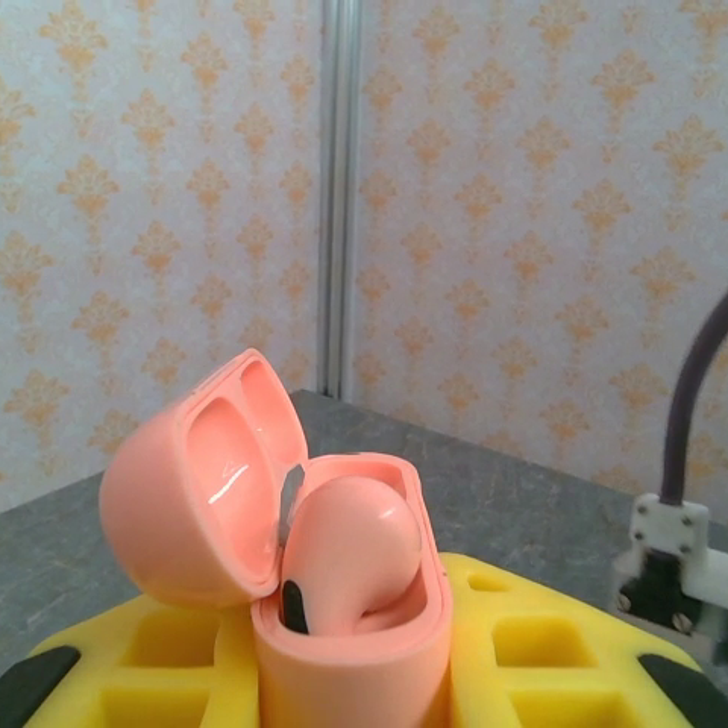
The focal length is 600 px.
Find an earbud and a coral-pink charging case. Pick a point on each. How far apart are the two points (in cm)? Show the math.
Earbud: pixel (351, 557), depth ≈ 6.2 cm
Coral-pink charging case: pixel (193, 484), depth ≈ 5.4 cm
Difference across the image ≈ 1.7 cm
Depth difference = 6.2 - 5.4 = 0.8 cm
Distance = sqrt(difference across the image^2 + depth difference^2) = sqrt(1.7^2 + 0.8^2) = 1.9 cm
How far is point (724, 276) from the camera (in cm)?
57.5
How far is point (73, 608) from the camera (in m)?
0.431
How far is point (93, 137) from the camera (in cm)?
53.8
